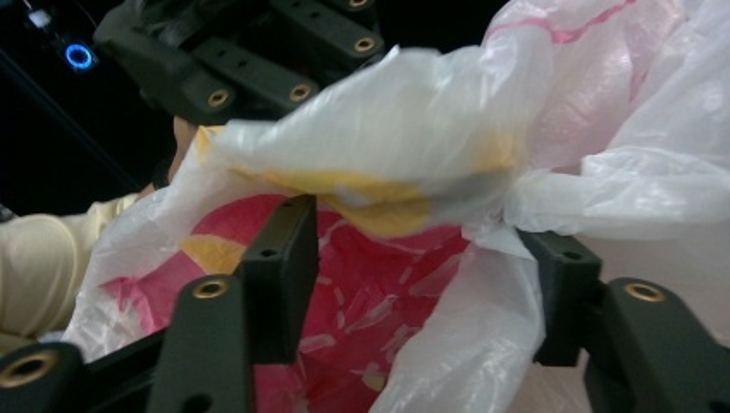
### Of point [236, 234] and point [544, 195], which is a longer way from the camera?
point [236, 234]

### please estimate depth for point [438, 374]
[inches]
3.3 in

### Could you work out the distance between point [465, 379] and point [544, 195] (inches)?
1.8 in

